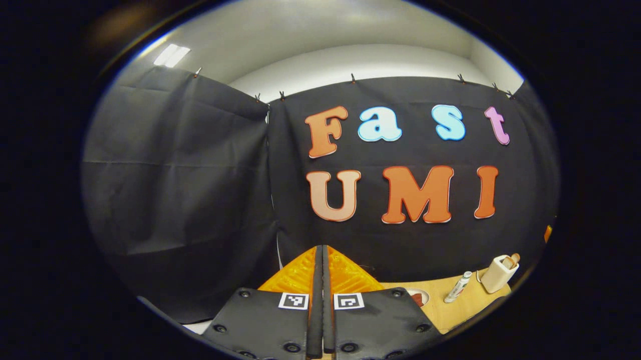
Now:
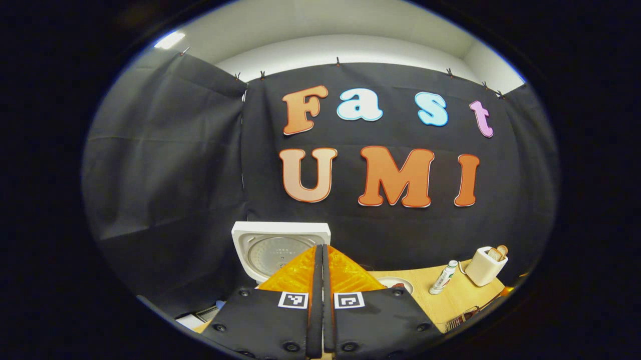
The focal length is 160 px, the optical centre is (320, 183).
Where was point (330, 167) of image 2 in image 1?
[355, 188]
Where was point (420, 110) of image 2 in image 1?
[438, 125]
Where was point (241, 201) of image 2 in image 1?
[271, 220]
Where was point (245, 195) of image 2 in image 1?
[275, 214]
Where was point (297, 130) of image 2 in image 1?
[321, 153]
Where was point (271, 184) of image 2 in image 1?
[299, 205]
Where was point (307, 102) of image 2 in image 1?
[329, 124]
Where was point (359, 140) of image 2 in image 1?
[381, 161]
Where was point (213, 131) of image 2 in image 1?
[240, 155]
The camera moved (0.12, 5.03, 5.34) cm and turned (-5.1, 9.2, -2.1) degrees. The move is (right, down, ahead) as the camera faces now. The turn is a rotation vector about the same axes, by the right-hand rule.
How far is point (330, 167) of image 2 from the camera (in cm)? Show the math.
In image 1: (355, 188)
Lens distortion: small
Corrected for the turn = (355, 188) rotated by (5.1, -9.2, 2.1) degrees = (329, 175)
Disparity in y = 175 - 167 = 8 px, too small to triangulate
Depth by eye: about 79.3 cm
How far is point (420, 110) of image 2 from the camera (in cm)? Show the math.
In image 1: (438, 125)
Lens distortion: too large to triangulate
Depth by eye: about 63.1 cm
